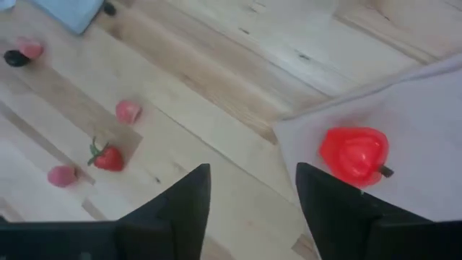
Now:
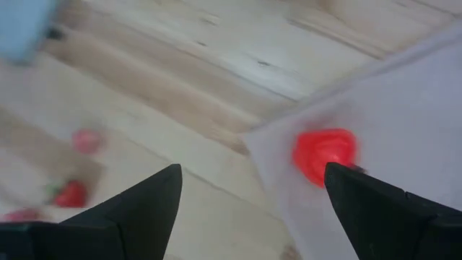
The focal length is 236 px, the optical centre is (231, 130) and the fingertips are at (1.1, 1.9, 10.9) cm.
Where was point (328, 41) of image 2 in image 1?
[374, 41]
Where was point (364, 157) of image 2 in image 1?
[391, 159]
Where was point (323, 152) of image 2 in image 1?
[352, 150]
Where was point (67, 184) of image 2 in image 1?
[108, 149]
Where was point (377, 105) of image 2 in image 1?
[414, 109]
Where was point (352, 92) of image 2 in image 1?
[390, 93]
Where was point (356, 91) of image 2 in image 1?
[394, 93]
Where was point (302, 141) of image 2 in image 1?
[332, 137]
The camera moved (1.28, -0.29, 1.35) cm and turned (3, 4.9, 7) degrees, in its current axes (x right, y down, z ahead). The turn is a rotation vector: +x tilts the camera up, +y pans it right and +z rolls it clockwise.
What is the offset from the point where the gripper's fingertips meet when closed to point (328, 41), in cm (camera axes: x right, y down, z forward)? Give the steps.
Match in image 1: (374, 41)
Lens distortion: small
With the camera's turn undone = (374, 41) rotated by (-3, -4.9, -7) degrees = (335, 44)
Parallax in x = 335 - 328 = 7 px, too small to triangulate
Depth ≈ 25.7 cm
Right of the camera ≈ 10.7 cm
Down from the camera ≈ -9.8 cm
From the fingertips = (right, down, depth) - fingertips = (10.7, -9.8, 25.7) - (1.1, 1.9, 10.9) = (9.6, -11.7, 14.8) cm
Between the fingers? no
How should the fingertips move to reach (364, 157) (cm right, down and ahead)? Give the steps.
Match in image 1: (391, 159)
Lens distortion: small
With the camera's turn undone = (391, 159) rotated by (-3, -4.9, -7) degrees = (367, 152)
Parallax in y = 152 - 157 = -5 px, too small to triangulate
Depth ≈ 24.2 cm
Right of the camera ≈ 13.8 cm
Down from the camera ≈ 2.8 cm
From the fingertips = (right, down, depth) - fingertips = (13.8, 2.8, 24.2) - (1.1, 1.9, 10.9) = (12.7, 0.9, 13.3) cm
Between the fingers? no
